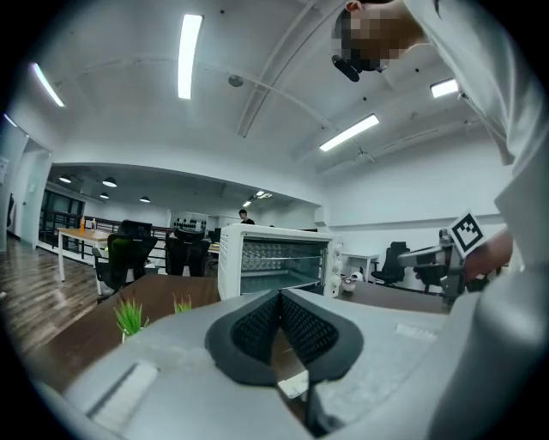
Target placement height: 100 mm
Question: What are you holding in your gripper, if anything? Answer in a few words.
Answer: Nothing, the gripper is empty.

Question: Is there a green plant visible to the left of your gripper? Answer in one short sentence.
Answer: Yes, there is a green plant to the left of the gripper.

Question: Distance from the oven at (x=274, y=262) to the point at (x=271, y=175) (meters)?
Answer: about 2.86 meters

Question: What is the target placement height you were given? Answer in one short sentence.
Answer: The target placement height is 100 mm.

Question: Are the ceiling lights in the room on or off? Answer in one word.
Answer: On

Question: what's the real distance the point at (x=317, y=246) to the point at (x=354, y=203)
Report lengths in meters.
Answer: about 3.14 meters

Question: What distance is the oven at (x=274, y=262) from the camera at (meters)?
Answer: about 0.60 meters

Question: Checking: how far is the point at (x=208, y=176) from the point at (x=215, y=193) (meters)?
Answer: about 2.03 meters

